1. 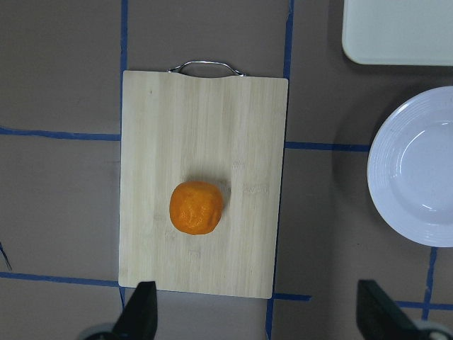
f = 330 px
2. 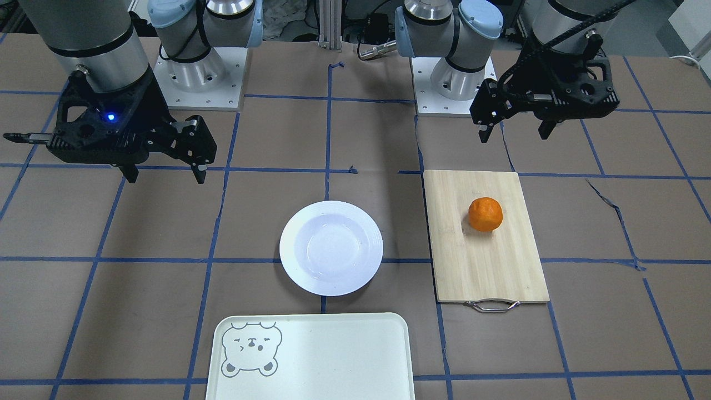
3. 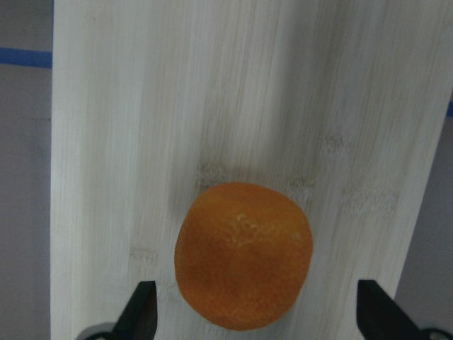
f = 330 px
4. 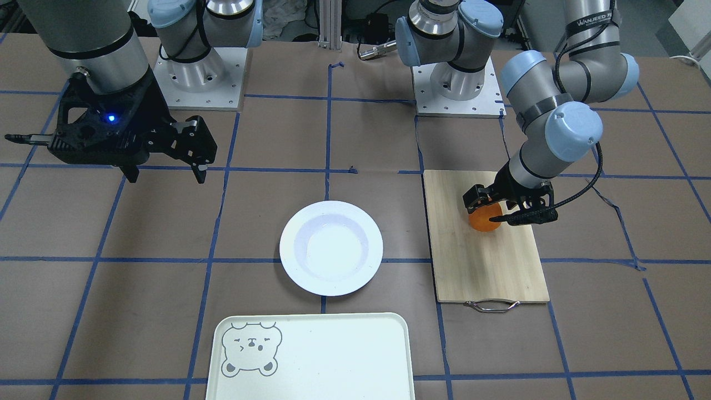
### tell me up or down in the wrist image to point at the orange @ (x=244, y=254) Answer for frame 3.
up

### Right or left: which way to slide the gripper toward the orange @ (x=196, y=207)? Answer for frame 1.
left

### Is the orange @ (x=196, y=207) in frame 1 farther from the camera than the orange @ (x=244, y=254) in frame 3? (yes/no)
yes

